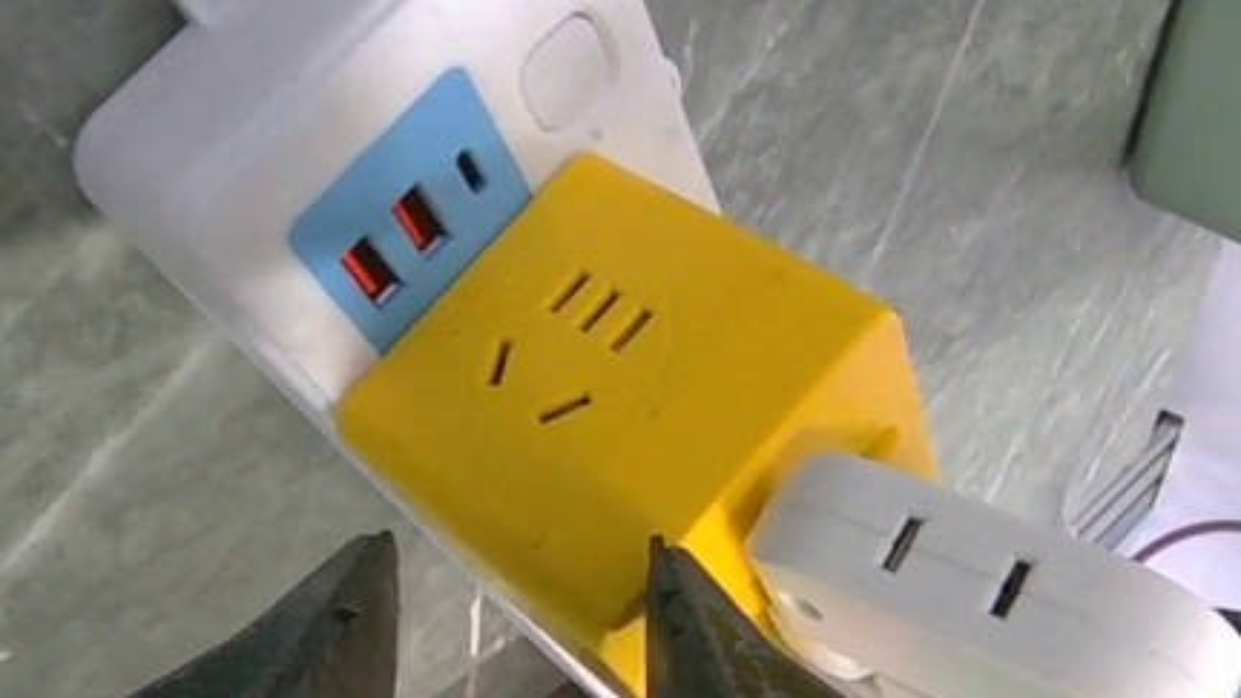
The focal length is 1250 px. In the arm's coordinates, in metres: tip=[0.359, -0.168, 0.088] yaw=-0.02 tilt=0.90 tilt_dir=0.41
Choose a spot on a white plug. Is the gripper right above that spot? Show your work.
White plug: at (1001, 639)
Spot straight below the gripper: (164, 354)
Gap right in the image ≈ 0.023 m
Gap up in the image ≈ 0.002 m
Image right, in the arm's axes = (cos(yaw), sin(yaw)) = (cos(-0.02), sin(-0.02)) = (1.000, -0.020)
Image up, in the arm's axes = (-sin(yaw), cos(yaw)) = (0.020, 1.000)
Move = gap right × image right + gap up × image up = 0.023 × (1.000, -0.020) + 0.002 × (0.020, 1.000) = (0.023, 0.002) m
Goal = tip + move = (0.359, -0.168) + (0.023, 0.002) = (0.382, -0.166) m
Length of the move = √(0.023² + 0.002²) = 0.023 m
Lined up (within 0.02 m)? 0.023 ≥ 0.02, so no
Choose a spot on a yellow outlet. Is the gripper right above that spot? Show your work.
Yellow outlet: at (639, 360)
Spot straight below the gripper: (164, 354)
Gap right in the image ≈ 0.031 m
Gap up in the image ≈ 0.013 m
Image right, in the arm's axes = (cos(yaw), sin(yaw)) = (cos(-0.02), sin(-0.02)) = (1.000, -0.020)
Image up, in the arm's axes = (-sin(yaw), cos(yaw)) = (0.020, 1.000)
Move = gap right × image right + gap up × image up = 0.031 × (1.000, -0.020) + 0.013 × (0.020, 1.000) = (0.031, 0.012) m
Goal = tip + move = (0.359, -0.168) + (0.031, 0.012) = (0.390, -0.156) m
Length of the move = √(0.031² + 0.012²) = 0.033 m
Lined up (within 0.02 m)? 0.033 ≥ 0.02, so no
